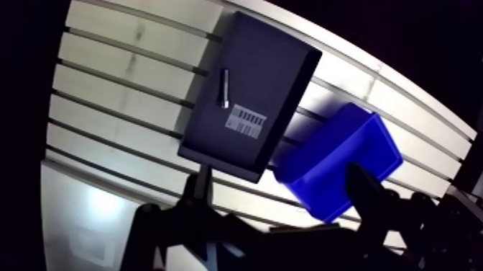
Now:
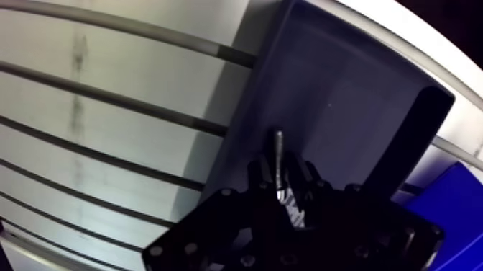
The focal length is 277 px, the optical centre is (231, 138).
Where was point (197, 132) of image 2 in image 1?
[194, 74]
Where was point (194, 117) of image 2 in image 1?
[193, 66]
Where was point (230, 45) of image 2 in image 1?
[211, 32]
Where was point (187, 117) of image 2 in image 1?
[190, 66]
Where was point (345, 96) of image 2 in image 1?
[265, 56]
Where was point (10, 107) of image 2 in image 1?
[87, 59]
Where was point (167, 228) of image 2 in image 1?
[171, 137]
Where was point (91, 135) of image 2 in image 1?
[138, 75]
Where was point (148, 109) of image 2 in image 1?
[171, 62]
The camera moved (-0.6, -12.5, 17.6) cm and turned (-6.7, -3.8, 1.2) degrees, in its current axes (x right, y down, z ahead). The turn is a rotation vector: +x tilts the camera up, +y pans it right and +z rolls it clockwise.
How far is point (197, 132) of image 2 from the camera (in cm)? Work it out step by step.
Same point in image 1: (194, 74)
Lens distortion: small
Without the rotation = (194, 74) rotated by (6.7, 3.8, -1.2) degrees = (210, 40)
Shift in y = 40 - 132 = -92 px
Pixels from centre = 40 - 138 = -98 px
Depth = (focal length · move down - pixels from centre · move ahead) / shift = (277 · (-12.5) - (-98) · 17.6) / (-92) = (-3462.5 - (-1724.8)) / (-92) = -1737.7 / (-92) = 18.9 cm
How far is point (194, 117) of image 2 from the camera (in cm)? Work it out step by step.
Same point in image 1: (193, 66)
Lens distortion: small
Without the rotation = (193, 66) rotated by (6.7, 3.8, -1.2) degrees = (209, 31)
Shift in y = 31 - 117 = -86 px
Pixels from centre = 31 - 138 = -107 px
Depth = (focal length · move down - pixels from centre · move ahead) / shift = (277 · (-12.5) - (-107) · 17.6) / (-86) = (-3462.5 - (-1883.2)) / (-86) = -1579.3 / (-86) = 18.4 cm
